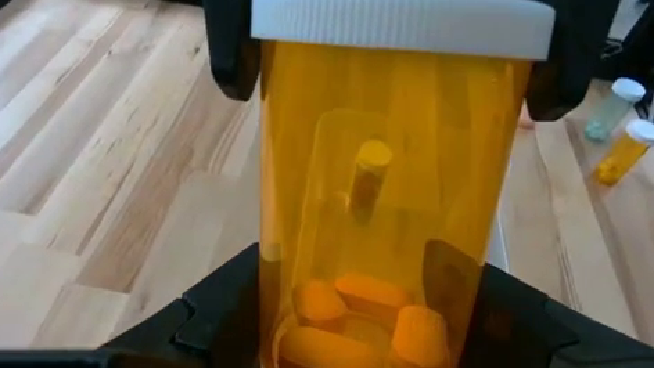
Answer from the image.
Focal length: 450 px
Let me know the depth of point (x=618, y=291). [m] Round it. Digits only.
0.35
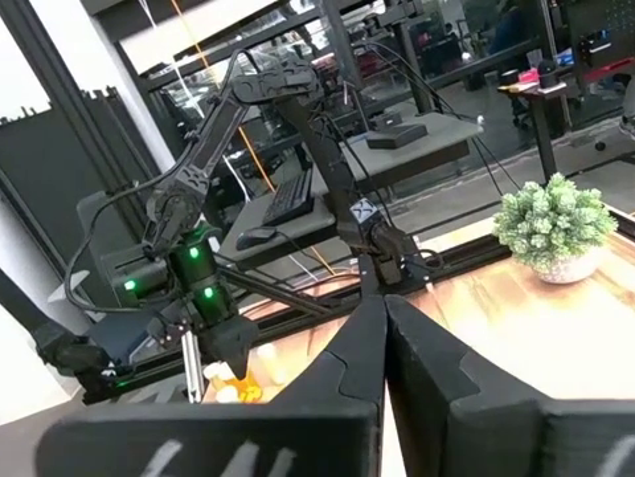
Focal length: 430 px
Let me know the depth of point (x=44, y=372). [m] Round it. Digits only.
2.87
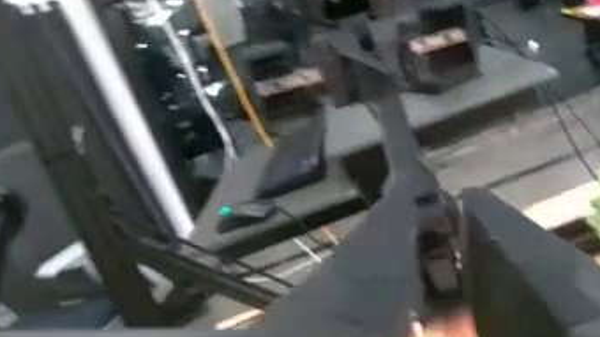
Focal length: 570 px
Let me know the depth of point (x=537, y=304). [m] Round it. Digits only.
0.06
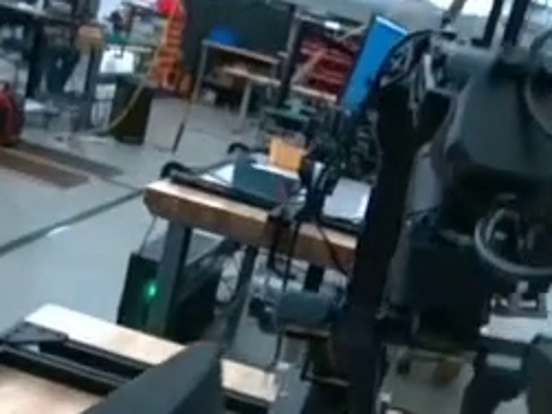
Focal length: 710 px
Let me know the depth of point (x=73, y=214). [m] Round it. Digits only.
4.27
